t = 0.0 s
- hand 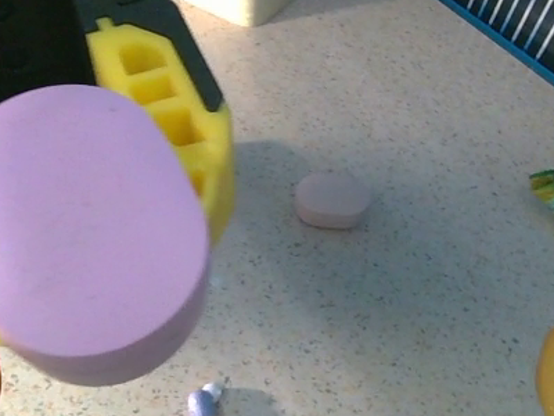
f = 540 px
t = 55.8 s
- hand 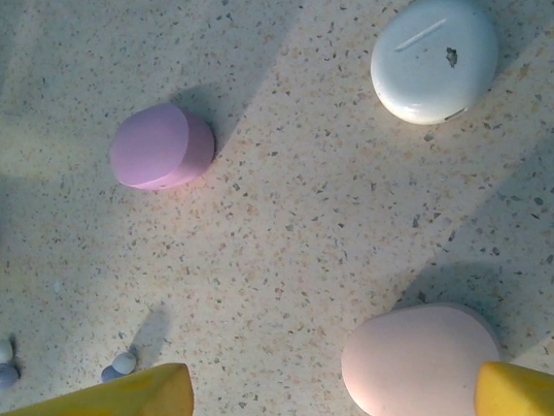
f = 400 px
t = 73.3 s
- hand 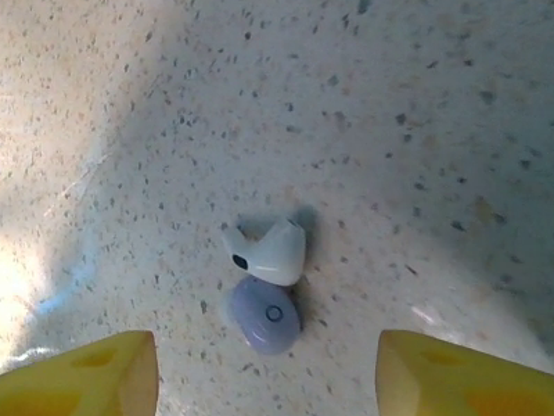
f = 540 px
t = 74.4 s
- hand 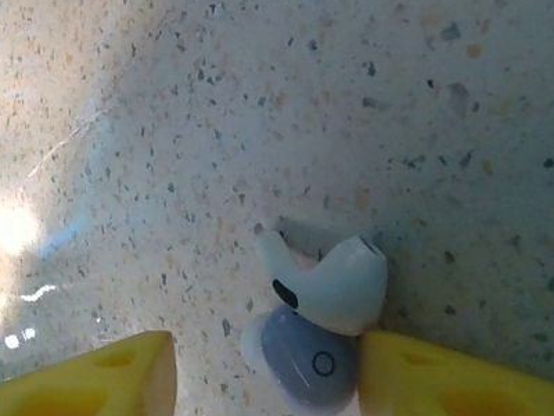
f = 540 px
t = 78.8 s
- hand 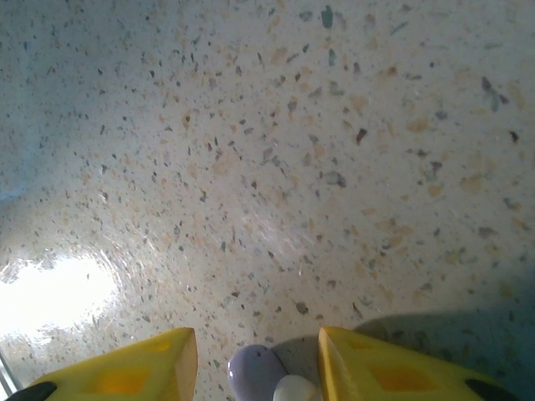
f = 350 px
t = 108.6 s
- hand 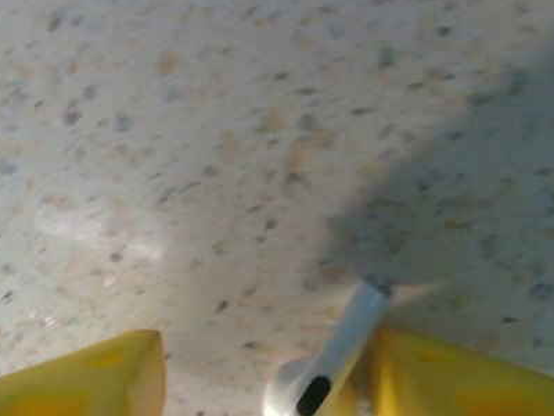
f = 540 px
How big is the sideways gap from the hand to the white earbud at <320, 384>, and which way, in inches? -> Right: 0.4 inches
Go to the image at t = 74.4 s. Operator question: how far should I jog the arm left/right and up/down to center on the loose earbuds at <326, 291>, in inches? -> Right: 0.4 inches, up: 0.4 inches
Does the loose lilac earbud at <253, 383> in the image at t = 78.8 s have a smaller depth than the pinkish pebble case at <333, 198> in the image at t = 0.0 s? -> Yep
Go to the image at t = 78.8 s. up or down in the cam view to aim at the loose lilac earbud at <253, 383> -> Down
